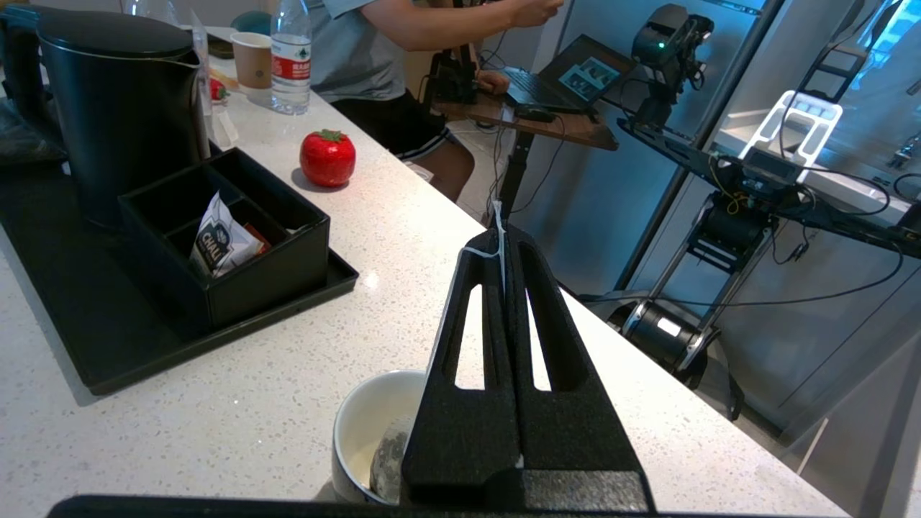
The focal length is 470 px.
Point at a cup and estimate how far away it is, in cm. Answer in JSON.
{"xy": [250, 44], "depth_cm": 79.7}
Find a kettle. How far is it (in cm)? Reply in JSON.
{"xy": [119, 58], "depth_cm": 38.7}
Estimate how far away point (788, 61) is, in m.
1.15
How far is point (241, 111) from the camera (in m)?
0.78
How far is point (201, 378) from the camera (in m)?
0.37
